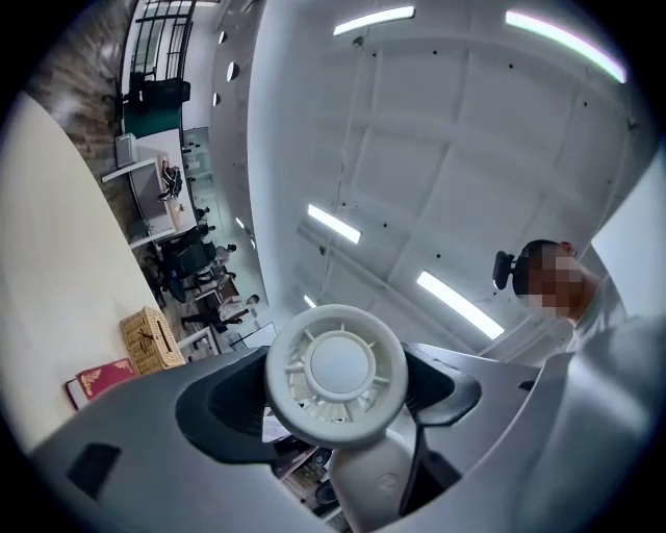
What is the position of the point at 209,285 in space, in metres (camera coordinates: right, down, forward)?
(-3.710, 0.492, 4.068)

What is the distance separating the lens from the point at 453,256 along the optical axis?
2.110 meters

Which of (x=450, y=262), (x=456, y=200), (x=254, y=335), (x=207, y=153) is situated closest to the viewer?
(x=456, y=200)

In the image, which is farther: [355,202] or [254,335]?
[254,335]

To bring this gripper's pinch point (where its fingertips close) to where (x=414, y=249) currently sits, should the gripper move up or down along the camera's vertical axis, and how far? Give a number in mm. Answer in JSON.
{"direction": "up", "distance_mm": 404}

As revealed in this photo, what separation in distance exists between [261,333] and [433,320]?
13.339ft

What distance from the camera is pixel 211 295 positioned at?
4.191 metres

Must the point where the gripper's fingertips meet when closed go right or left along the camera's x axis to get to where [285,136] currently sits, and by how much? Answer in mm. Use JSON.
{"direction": "left", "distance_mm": 962}

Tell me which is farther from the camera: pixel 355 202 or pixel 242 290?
pixel 242 290

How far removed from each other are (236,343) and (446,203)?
5.143 meters

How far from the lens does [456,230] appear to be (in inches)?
77.12

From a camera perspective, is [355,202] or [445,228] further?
[355,202]

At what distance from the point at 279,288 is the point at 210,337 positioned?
3.912m

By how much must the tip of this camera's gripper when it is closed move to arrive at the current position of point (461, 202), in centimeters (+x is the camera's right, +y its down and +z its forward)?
(182.6, -100.7, 165.8)

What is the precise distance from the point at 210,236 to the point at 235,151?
3.750 meters

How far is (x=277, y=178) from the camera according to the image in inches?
122.35

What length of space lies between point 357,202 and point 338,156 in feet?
3.451

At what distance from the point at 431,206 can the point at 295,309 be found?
495.3 cm

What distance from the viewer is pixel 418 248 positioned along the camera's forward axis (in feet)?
8.125

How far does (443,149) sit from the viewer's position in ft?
5.340

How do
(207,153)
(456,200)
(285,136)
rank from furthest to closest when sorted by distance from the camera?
1. (207,153)
2. (285,136)
3. (456,200)

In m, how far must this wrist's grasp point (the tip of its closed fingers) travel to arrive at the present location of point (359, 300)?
3.800

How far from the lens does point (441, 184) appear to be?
6.123 ft

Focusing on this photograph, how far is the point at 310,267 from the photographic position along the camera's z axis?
15.389 ft

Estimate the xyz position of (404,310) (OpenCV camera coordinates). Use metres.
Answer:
(1.452, 0.832, 2.960)

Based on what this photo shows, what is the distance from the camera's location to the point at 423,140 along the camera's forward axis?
1755 mm

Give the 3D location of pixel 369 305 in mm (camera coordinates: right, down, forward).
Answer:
(890, 851, 3608)
